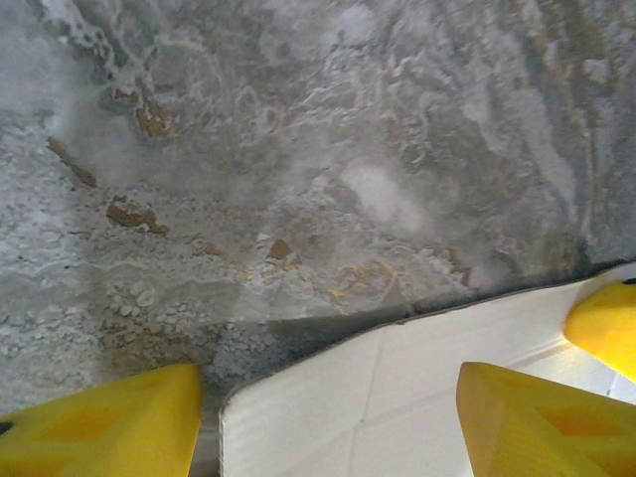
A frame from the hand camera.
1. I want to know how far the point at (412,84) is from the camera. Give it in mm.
101 mm.
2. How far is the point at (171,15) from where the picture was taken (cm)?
Roughly 7.0 cm.
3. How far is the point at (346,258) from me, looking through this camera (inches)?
4.2 in.
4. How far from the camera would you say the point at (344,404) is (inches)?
About 4.7 in.
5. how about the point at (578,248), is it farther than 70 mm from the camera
Yep.
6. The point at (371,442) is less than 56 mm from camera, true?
Nope.
